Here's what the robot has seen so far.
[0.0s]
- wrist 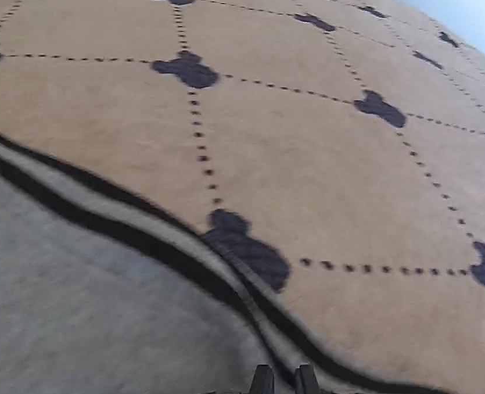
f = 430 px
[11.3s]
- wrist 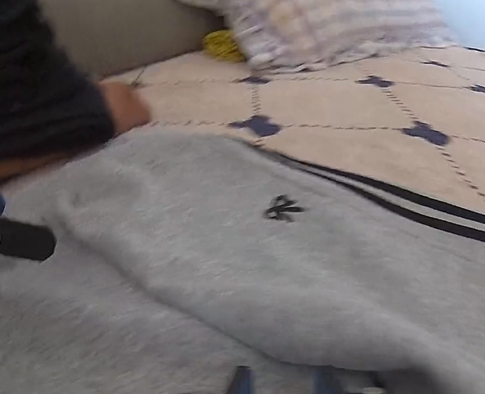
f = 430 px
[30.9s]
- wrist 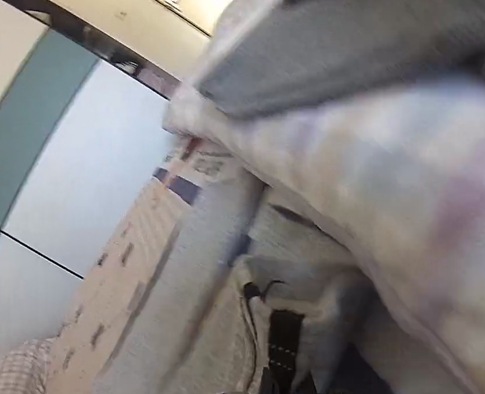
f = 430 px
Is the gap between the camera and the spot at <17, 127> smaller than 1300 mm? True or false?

False

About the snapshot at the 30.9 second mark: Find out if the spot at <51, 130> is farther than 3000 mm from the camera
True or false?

False

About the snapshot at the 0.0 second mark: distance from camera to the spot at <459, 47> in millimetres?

769 mm

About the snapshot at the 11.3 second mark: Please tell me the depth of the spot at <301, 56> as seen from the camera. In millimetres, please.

732 mm

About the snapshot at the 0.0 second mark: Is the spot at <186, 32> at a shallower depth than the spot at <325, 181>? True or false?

False

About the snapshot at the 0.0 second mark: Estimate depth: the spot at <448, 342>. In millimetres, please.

216 mm

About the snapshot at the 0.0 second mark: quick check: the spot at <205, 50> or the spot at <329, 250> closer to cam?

The spot at <329, 250>

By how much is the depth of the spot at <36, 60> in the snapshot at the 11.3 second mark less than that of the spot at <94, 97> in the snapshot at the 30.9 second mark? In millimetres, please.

1417 mm

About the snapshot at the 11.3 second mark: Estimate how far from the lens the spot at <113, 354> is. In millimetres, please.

197 mm

